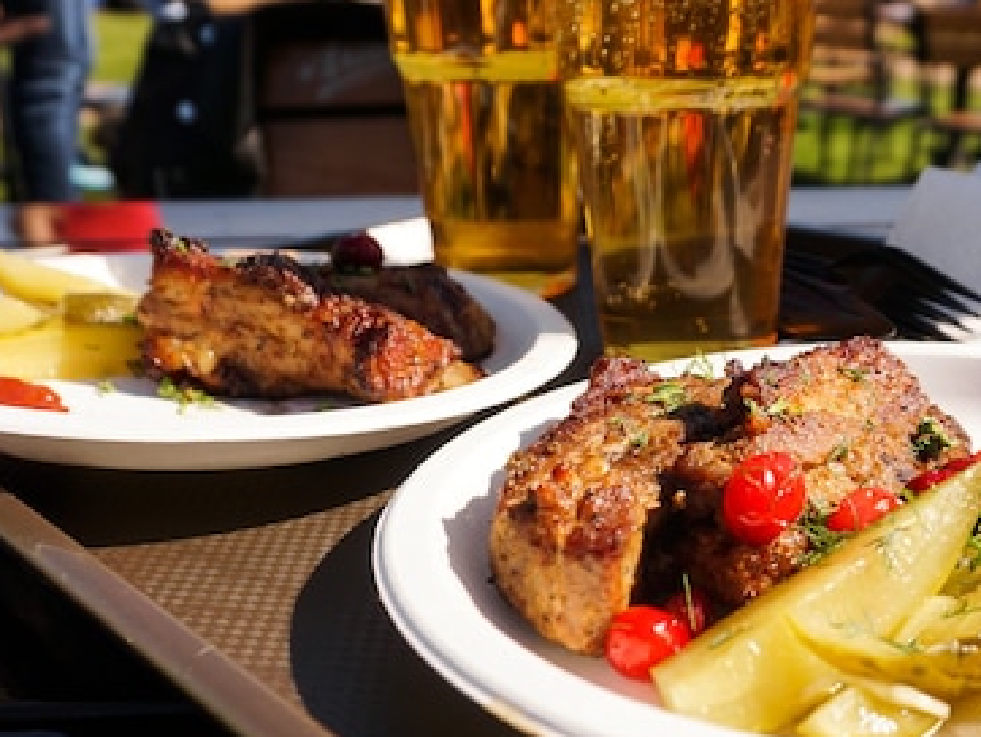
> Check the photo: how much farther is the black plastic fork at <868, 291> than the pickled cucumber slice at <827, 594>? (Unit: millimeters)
219 millimetres
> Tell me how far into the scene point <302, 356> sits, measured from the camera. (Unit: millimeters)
468 millimetres
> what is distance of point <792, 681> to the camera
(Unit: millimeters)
317 millimetres
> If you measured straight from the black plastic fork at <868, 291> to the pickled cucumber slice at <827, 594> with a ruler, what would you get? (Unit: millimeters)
234 millimetres
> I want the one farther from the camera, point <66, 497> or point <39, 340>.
Point <39, 340>
